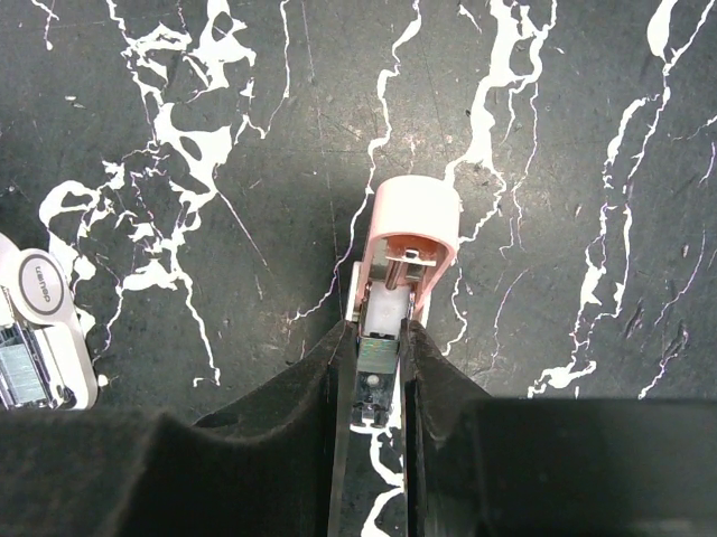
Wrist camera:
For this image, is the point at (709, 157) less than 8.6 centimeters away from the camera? Nope
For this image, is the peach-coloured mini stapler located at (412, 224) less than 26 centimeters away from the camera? Yep
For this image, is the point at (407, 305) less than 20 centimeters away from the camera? Yep
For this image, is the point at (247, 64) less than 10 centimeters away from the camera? Nope
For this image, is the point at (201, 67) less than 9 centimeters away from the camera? Nope
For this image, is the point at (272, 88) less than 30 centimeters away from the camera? Yep
